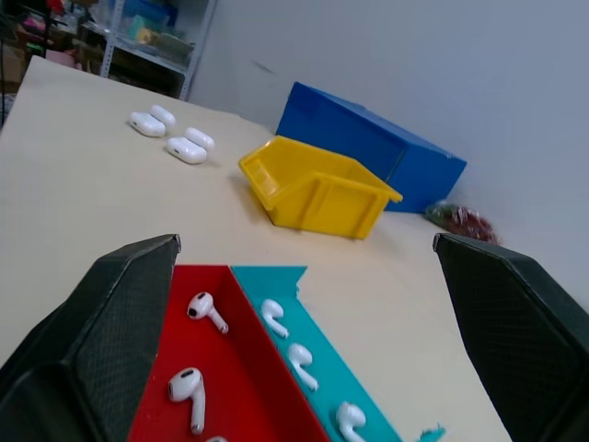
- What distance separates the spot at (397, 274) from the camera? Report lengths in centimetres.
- 45.1 centimetres
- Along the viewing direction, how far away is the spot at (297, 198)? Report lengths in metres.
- 0.420 metres
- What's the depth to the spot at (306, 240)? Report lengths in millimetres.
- 432 millimetres
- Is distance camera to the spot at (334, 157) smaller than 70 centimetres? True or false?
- true
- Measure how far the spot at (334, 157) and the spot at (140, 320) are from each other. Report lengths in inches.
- 19.6 inches
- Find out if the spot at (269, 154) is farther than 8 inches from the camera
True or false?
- true
